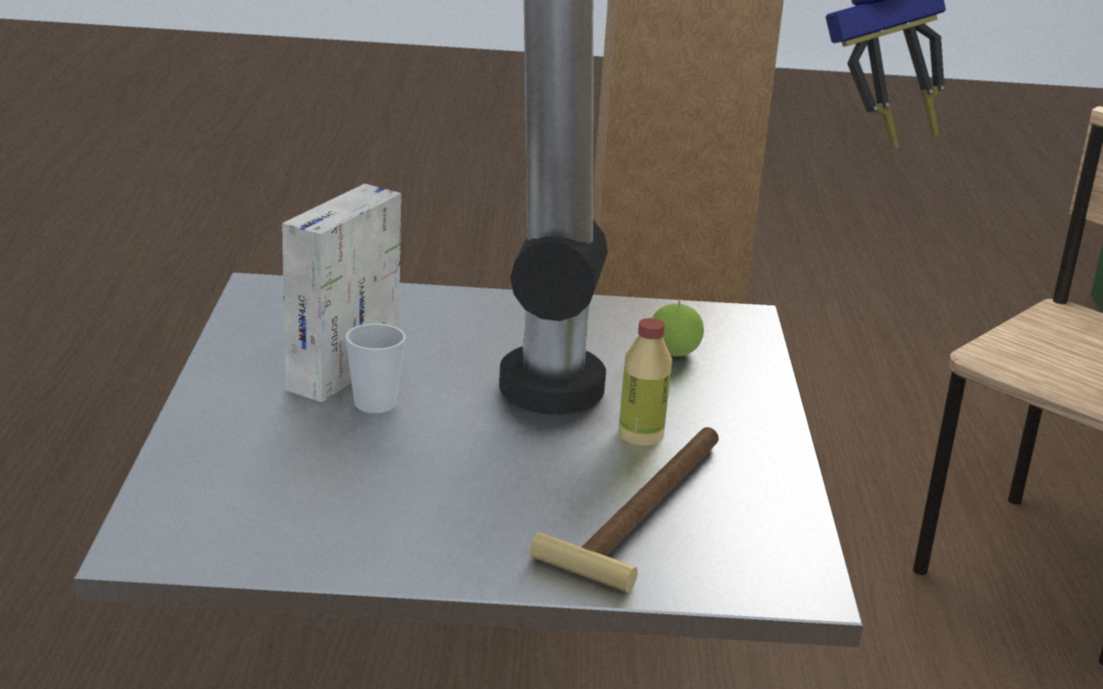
Depth-wise, the spot at pixel 754,649 or the box near 338,283: which comes first?
Answer: The box near 338,283 is nearer the lens.
Depth-wise, the spot at pixel 597,185 or the spot at pixel 212,387: which comes first?
Answer: The spot at pixel 212,387 is nearer the lens.
Depth-wise, the hammer near 622,523 or the spot at pixel 94,257: which comes first?
Answer: The hammer near 622,523 is nearer the lens.
Depth-wise, the cup near 375,365 or the spot at pixel 520,630: which comes first?
Answer: The cup near 375,365 is nearer the lens.
please estimate depth for the spot at pixel 360,239
Answer: Roughly 6.0 ft.
Can you tell me which is farther away, the spot at pixel 610,559 or the bottle near 645,386?
Answer: It's the bottle near 645,386.
Measure the straight-line distance from the box near 338,283 to the bottle near 645,386.
Answer: Estimated: 1.3 ft.
Please estimate how far the spot at pixel 360,239 lies from the hammer near 622,523.
Answer: Estimated: 1.6 ft.
